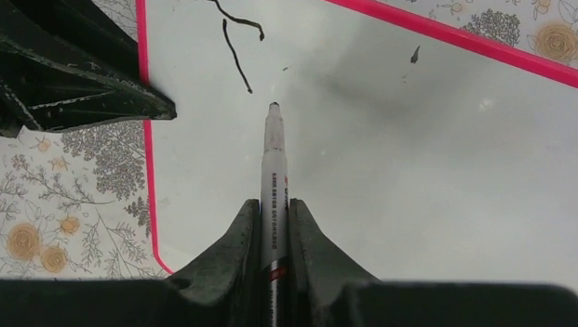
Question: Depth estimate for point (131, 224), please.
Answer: 16.1 inches.

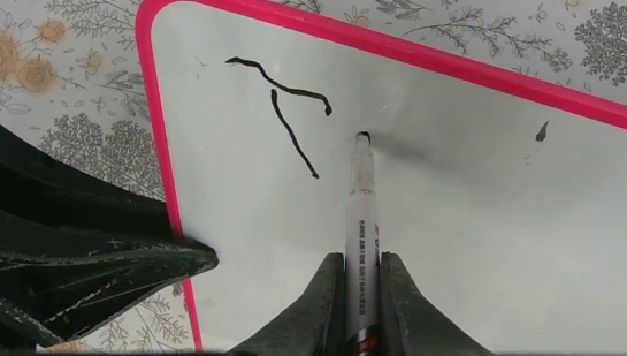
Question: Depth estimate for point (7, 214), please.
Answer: 7.8 inches.

